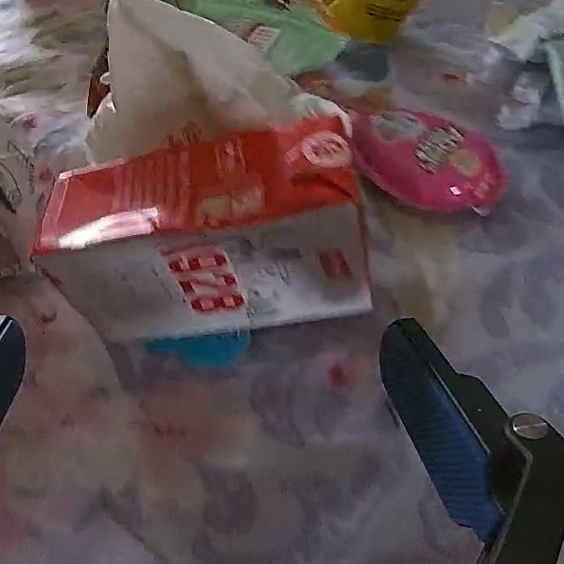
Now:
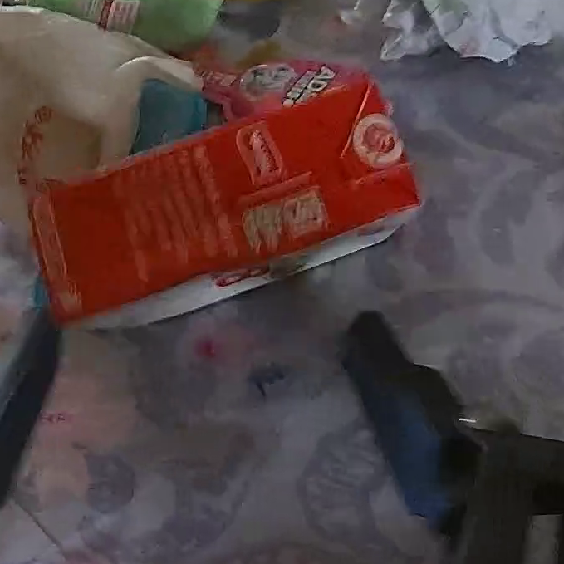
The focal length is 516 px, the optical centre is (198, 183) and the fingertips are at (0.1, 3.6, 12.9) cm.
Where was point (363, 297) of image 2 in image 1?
[476, 340]
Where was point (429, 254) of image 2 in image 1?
[531, 308]
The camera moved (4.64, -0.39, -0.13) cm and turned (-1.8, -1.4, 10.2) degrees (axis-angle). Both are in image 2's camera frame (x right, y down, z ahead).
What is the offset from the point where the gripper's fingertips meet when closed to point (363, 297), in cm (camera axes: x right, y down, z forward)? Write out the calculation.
Same point in image 1: (476, 340)
Lens distortion: too large to triangulate
Depth by eye: about 12.7 cm
Right of the camera: about 4.3 cm
Down from the camera: about 3.0 cm
From the fingertips = (right, down, depth) - fingertips = (4.3, 3.0, 12.7) - (0.1, 3.6, 12.9) = (4.2, -0.6, -0.2) cm
Between the fingers? maybe
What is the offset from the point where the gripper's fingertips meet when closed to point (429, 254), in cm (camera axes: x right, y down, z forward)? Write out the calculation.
Same point in image 1: (531, 308)
Lens distortion: too large to triangulate
Depth by eye: about 12.8 cm
Right of the camera: about 6.2 cm
Down from the camera: about 1.9 cm
From the fingertips = (right, down, depth) - fingertips = (6.2, 1.9, 12.8) - (0.1, 3.6, 12.9) = (6.1, -1.7, -0.1) cm
Between the fingers? no
